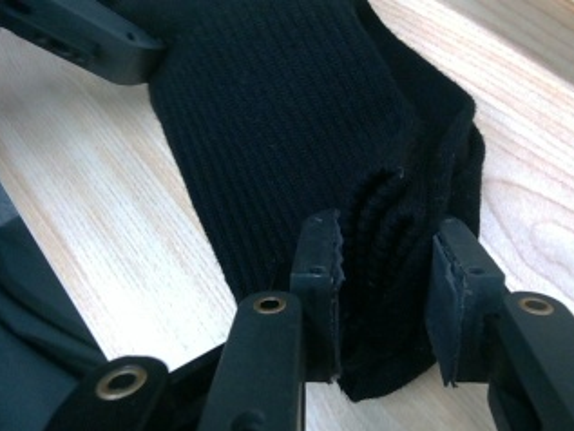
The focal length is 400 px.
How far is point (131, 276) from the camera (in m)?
0.140
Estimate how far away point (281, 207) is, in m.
0.108
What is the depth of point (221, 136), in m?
0.119
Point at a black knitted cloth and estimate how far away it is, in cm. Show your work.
Pixel: (317, 122)
Edges: (199, 218), (474, 105)
Span in the image = sqrt((474 - 199)^2 + (218 - 105)^2) = 297 px
True span: about 8.5 cm
Depth = focal length * true span / span in the image = 400 * 8.5 / 297 = 11.4 cm
